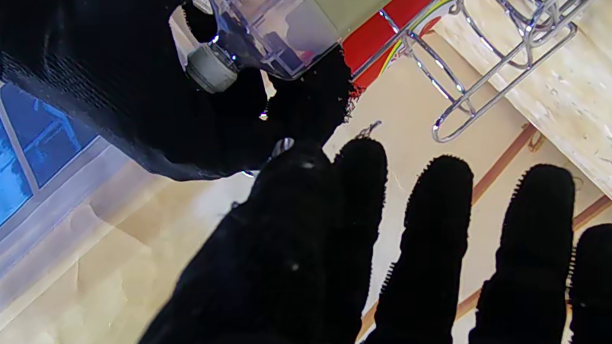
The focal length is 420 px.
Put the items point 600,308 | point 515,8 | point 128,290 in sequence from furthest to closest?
point 128,290, point 515,8, point 600,308

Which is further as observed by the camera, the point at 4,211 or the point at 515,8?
the point at 4,211

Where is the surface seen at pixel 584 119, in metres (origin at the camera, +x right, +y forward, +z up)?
(0.198, 0.274, 0.038)

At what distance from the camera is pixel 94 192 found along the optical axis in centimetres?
58.9

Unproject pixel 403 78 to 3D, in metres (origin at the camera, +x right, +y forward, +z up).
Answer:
(0.116, 0.492, 0.109)

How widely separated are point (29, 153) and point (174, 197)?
11.08 inches

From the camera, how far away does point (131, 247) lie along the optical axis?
535 mm

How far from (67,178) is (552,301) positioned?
649 mm

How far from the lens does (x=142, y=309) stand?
0.50 metres

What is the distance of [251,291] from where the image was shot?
6.5cm

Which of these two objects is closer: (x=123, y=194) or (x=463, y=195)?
(x=463, y=195)

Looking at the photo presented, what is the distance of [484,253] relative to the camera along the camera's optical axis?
0.40 m

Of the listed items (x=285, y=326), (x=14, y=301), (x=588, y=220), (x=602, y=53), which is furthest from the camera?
(x=14, y=301)

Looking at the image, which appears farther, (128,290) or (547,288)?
(128,290)

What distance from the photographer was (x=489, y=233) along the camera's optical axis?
40.2cm

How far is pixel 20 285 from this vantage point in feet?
1.93

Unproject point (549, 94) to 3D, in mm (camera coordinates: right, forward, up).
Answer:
(185, 299, 59)

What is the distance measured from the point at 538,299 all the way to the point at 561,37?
193mm

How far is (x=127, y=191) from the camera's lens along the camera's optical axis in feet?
1.86

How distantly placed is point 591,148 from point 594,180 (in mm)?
60

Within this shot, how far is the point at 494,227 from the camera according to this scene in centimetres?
40.3

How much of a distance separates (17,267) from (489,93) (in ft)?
2.10

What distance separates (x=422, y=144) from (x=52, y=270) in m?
0.49
